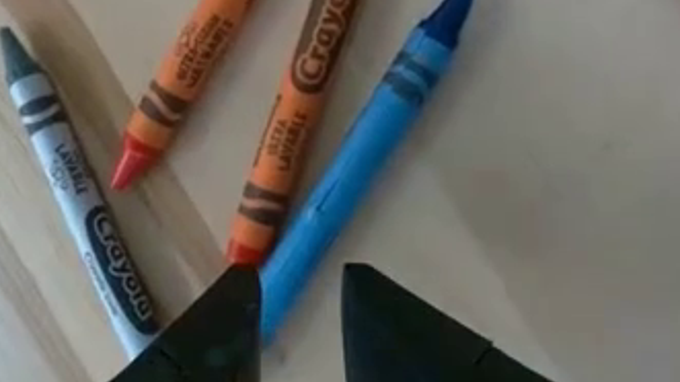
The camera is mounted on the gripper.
### If you measured straight from point (487, 315) to point (625, 378) with a ruler, what would you get in inches? Return JSON.
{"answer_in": 1.0}

### Give the depth of point (625, 378) relative to the camera. In inches, please. Return JSON.
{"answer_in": 4.9}

### Is it point (134, 153) or point (206, 358) that's farther from the camera? Return JSON.
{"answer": "point (134, 153)"}

### What's the 3D distance point (206, 358) to point (50, 134) in inches? Return JSON.
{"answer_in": 3.2}

### Point (498, 35) is how far from the camera in inches? Return JSON.
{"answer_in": 4.8}

